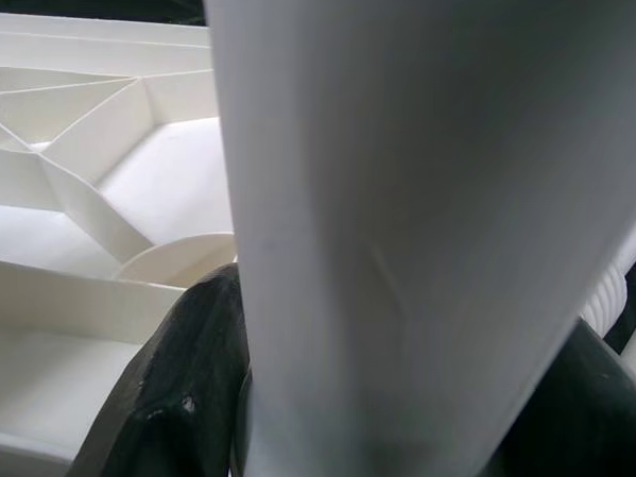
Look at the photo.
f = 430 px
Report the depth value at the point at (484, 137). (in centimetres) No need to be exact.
5
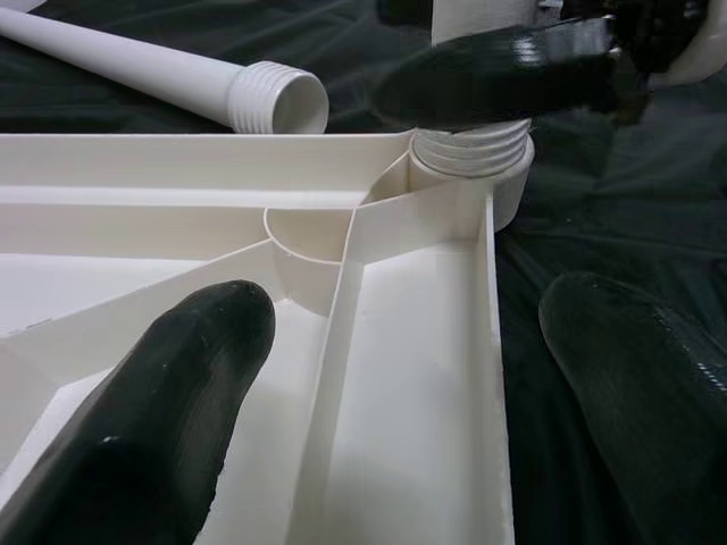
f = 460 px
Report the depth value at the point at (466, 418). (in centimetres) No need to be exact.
14
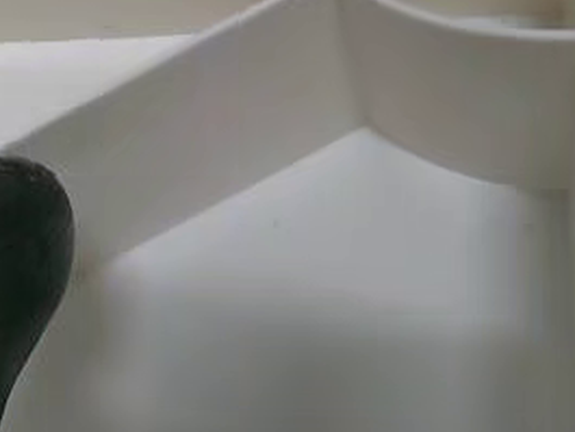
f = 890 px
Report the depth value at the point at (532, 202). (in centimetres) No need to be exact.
11
